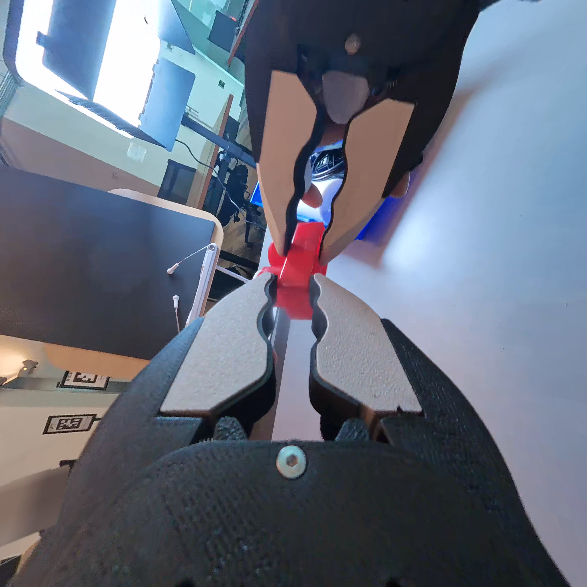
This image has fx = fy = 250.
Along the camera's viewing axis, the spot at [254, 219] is 2.7 m out.
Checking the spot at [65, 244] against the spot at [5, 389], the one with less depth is the spot at [65, 244].
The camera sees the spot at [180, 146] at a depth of 4.6 m.
